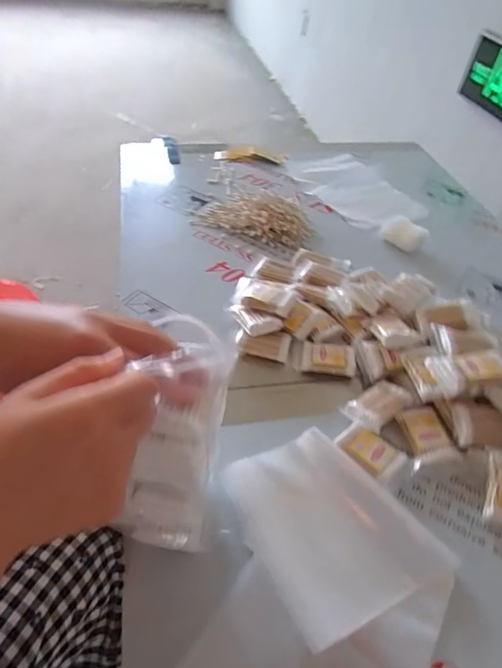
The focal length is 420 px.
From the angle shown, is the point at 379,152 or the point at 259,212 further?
the point at 379,152

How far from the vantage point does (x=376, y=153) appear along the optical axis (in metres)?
1.155

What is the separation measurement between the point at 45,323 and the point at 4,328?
0.025m

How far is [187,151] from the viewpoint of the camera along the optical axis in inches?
43.50

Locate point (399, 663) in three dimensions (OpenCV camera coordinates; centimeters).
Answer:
(13.0, 29.1, 34.1)

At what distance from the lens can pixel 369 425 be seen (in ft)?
1.639

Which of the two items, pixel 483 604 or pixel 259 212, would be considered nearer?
pixel 483 604

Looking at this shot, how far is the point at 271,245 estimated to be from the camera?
81.8 centimetres

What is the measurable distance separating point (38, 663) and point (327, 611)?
240mm

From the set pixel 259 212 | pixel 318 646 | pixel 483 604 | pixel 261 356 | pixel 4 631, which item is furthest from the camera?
pixel 259 212

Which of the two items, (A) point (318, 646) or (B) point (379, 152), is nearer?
(A) point (318, 646)

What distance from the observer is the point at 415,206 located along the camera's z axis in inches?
38.23

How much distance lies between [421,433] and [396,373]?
103mm

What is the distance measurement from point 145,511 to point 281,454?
0.582 ft

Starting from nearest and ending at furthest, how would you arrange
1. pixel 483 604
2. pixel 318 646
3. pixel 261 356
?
pixel 318 646 → pixel 483 604 → pixel 261 356

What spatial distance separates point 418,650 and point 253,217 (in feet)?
2.321

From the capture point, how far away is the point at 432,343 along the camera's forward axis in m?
0.578

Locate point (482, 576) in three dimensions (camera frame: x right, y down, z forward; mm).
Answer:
(235, 247, 404)

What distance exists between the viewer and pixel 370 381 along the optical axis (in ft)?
1.861

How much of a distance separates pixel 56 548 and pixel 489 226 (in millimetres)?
1015

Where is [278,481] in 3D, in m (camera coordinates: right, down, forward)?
(0.030, 0.165, 0.450)

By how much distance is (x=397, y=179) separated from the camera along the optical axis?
104.8 centimetres

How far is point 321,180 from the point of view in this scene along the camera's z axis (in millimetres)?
1016
